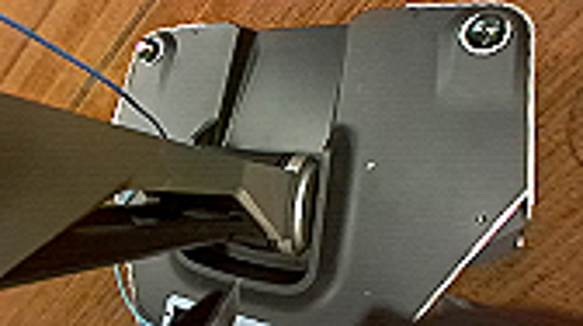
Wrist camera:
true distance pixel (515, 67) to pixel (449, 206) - 18 centimeters
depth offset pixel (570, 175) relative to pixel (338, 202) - 15 centimeters
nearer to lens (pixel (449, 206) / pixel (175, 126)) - pixel (449, 206)
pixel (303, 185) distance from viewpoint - 37 centimeters
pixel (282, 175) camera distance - 35 centimeters
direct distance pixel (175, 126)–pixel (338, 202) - 31 centimeters
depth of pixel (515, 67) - 37 centimeters
